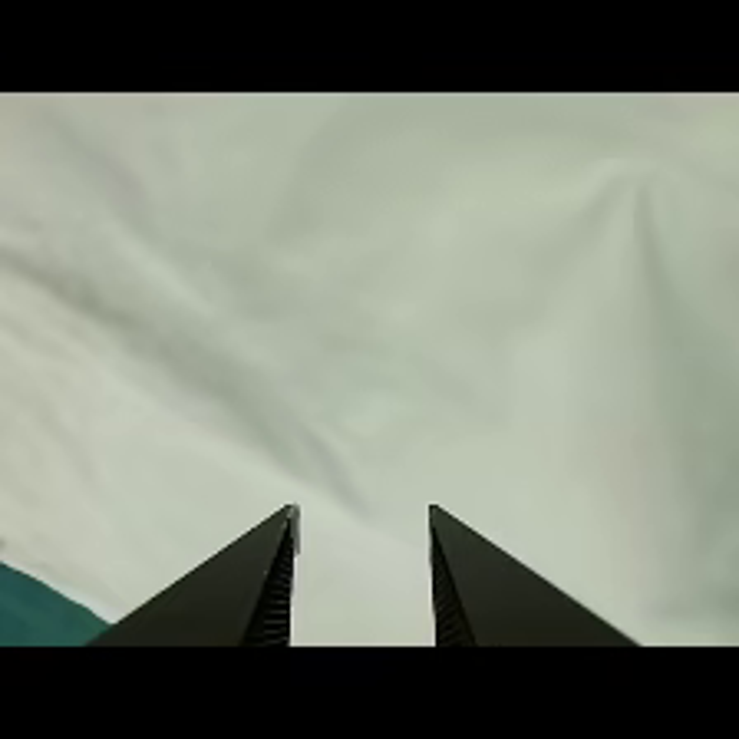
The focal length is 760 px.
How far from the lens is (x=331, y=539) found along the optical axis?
0.347 metres

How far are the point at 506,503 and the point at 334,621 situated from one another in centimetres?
10.3

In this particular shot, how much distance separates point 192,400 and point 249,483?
0.152ft

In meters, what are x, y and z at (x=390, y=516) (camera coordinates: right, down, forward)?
(0.031, 0.047, 0.333)

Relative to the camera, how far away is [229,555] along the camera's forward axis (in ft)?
0.454

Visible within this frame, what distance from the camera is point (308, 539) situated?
13.79 inches

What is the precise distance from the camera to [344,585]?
351 mm

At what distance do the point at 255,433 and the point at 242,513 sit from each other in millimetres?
41

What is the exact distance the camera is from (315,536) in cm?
34.8

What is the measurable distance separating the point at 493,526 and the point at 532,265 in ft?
0.359

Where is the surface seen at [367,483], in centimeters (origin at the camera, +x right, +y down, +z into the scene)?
(2.1, 3.2, 33.3)

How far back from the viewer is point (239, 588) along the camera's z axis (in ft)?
0.408

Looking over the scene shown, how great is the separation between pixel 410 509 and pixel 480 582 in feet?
0.676

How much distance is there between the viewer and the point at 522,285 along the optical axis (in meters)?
0.286

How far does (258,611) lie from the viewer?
130 mm

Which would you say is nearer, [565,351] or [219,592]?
[219,592]

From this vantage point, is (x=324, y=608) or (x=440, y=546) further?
(x=324, y=608)

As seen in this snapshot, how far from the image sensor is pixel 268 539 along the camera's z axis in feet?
0.480

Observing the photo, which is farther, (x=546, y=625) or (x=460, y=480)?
(x=460, y=480)

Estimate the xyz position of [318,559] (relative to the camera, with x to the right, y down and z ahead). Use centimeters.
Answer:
(-0.1, 6.9, 35.1)

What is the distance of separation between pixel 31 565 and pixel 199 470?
0.415 ft
